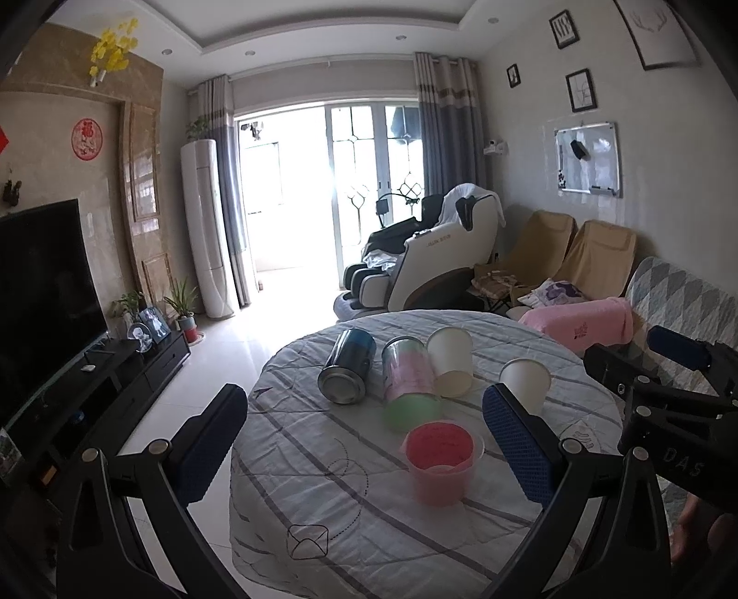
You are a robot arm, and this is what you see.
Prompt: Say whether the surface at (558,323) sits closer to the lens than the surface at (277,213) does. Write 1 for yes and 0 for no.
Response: 1

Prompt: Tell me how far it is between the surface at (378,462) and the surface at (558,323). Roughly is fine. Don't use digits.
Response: Eighty-seven centimetres

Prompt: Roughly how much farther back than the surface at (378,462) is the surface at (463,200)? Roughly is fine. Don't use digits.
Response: One hundred sixty-six centimetres

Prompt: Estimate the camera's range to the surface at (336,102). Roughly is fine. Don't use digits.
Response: Two hundred thirty-five centimetres

